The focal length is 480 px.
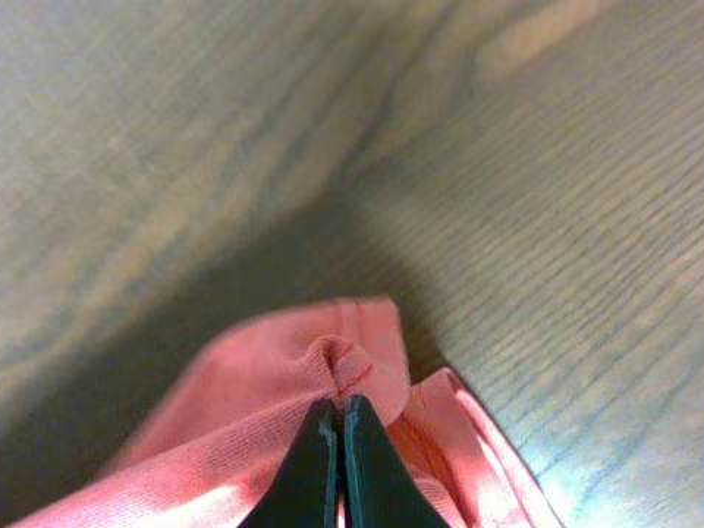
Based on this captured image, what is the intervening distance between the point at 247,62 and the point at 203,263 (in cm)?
9.9

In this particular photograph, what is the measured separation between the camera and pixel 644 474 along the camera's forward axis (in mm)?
195

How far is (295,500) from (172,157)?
0.206 metres

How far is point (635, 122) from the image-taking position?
203mm

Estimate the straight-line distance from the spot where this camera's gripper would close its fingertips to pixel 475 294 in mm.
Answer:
128

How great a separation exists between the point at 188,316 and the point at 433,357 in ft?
0.378

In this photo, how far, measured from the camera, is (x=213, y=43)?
0.229 meters

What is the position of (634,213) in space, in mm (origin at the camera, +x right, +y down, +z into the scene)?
(118, -21, 201)

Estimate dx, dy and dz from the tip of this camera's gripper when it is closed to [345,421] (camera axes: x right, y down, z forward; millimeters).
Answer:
(2, -7, -13)

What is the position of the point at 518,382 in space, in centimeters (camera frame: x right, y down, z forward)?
(7.0, 5.0, 20.4)

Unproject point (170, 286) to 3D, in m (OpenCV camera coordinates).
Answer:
(-0.087, 0.011, 0.226)

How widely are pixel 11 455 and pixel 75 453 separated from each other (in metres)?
0.036

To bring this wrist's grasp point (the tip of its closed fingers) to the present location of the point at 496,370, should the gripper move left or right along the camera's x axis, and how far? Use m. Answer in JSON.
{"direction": "right", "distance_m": 0.065}

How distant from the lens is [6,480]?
232 millimetres

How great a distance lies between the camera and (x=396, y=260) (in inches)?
8.38

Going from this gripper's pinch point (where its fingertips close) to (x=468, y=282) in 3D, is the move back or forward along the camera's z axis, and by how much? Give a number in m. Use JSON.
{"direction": "forward", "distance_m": 0.114}

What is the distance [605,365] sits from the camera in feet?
0.654

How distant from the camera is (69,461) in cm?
22.8

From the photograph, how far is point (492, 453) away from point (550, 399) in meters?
0.033

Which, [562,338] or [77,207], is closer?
[562,338]

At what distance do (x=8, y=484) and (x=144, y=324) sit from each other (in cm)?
10.9

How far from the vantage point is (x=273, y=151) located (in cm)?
22.3

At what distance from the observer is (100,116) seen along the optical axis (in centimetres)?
23.5

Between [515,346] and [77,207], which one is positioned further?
[77,207]

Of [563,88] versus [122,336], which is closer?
[563,88]
